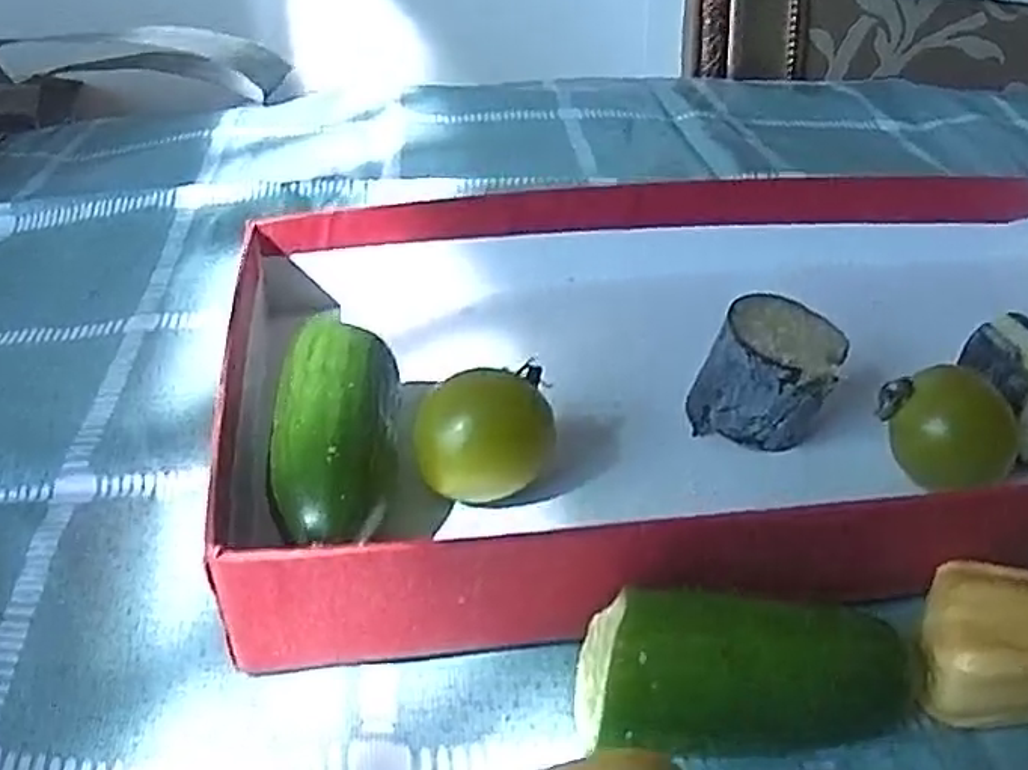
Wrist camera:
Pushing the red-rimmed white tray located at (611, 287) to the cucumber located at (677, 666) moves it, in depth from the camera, closer
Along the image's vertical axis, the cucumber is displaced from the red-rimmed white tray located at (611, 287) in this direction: down.
